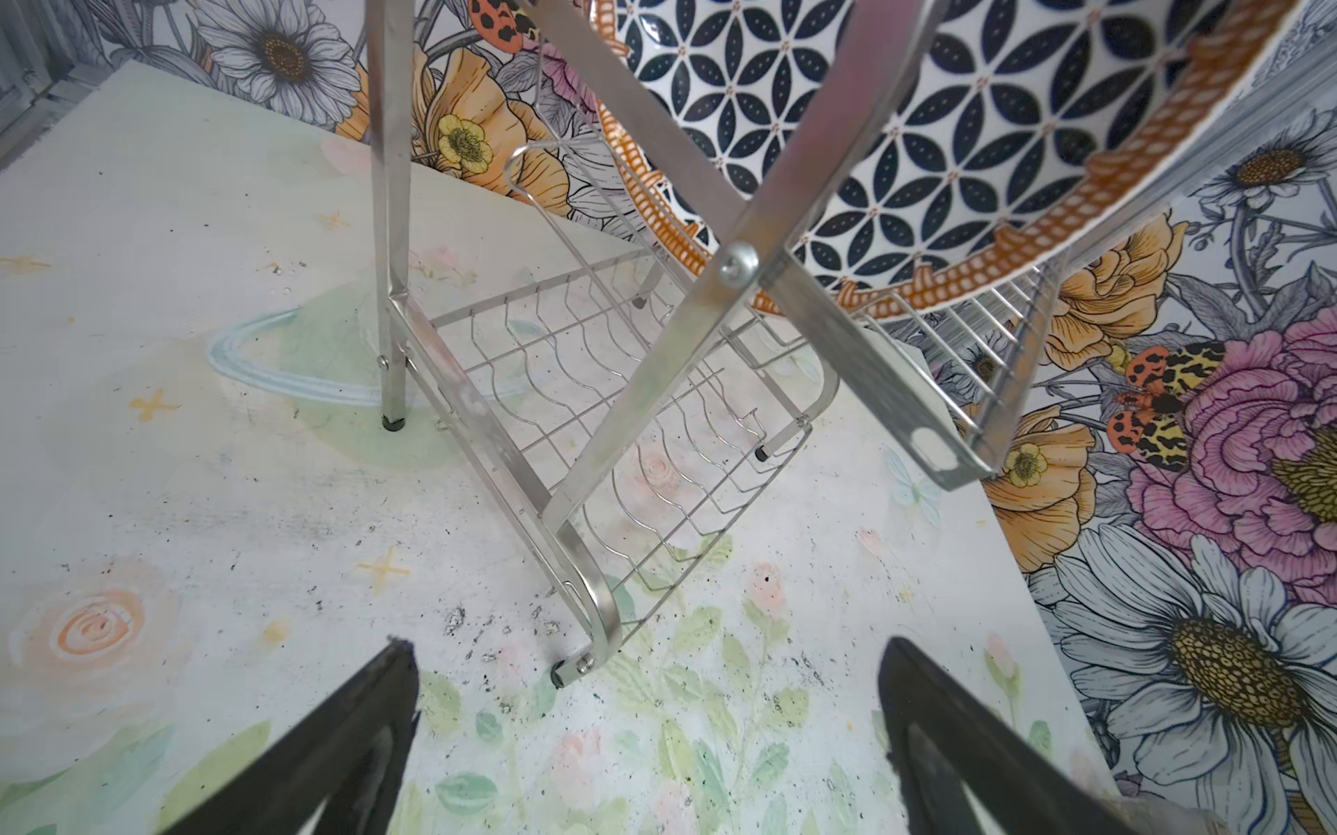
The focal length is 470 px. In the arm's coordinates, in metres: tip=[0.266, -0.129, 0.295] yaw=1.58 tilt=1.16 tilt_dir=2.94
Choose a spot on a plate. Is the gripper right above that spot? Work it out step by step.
Plate: at (1060, 97)
Where the gripper would land: (456, 748)
Error right in the picture ≈ 0.087 m
Error up in the picture ≈ 0.130 m
Picture right, in the arm's axes = (cos(yaw), sin(yaw)) = (cos(1.58), sin(1.58)) = (-0.009, 1.000)
Picture up, in the arm's axes = (-sin(yaw), cos(yaw)) = (-1.000, -0.009)
Move = error right · picture right + error up · picture up = 0.087 · (-0.009, 1.000) + 0.130 · (-1.000, -0.009) = (-0.131, 0.086) m
New position = tip + move = (0.266, -0.129) + (-0.131, 0.086) = (0.135, -0.043) m
Length of the move = √((-0.131)² + 0.086²) = 0.157 m
Lined up (within 0.02 m)? 0.157 ≥ 0.02, so no
